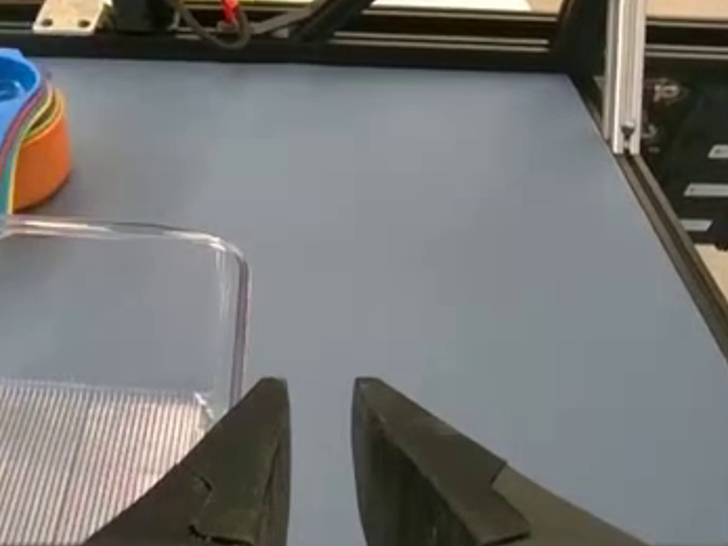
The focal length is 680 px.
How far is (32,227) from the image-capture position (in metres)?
0.258

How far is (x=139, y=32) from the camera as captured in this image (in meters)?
0.532

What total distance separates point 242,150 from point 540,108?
0.779 ft

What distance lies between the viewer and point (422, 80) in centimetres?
56.1

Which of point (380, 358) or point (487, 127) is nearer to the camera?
point (380, 358)

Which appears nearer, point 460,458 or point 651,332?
point 460,458

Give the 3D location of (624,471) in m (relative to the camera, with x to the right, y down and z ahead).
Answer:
(0.120, 0.094, 0.339)

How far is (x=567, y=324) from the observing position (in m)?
0.399

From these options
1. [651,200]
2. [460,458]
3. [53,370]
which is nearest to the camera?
[460,458]

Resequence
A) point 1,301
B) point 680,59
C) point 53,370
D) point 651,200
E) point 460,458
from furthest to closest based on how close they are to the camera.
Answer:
point 680,59 → point 651,200 → point 53,370 → point 1,301 → point 460,458

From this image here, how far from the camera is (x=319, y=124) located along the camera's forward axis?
19.80 inches

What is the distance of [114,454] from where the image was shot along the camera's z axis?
297mm

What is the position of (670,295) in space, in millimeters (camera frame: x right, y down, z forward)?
(177, 13, 428)

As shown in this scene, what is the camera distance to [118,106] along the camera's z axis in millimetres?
489

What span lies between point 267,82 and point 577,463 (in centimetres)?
35.6

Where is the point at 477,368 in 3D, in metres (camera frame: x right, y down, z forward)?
(0.057, 0.050, 0.368)

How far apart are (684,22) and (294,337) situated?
481 mm

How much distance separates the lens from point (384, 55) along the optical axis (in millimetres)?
565

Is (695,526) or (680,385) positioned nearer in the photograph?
(695,526)

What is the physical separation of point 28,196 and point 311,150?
193mm

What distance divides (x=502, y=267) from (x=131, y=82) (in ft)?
1.027

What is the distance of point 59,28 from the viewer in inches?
20.26

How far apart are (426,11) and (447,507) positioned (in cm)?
59.5
